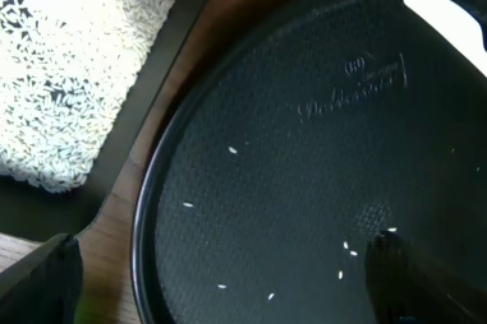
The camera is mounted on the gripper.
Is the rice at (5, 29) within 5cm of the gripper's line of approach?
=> no
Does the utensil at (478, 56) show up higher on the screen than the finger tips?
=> Yes.
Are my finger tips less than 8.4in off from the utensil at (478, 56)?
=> no
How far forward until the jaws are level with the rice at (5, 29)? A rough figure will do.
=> 14cm ahead.
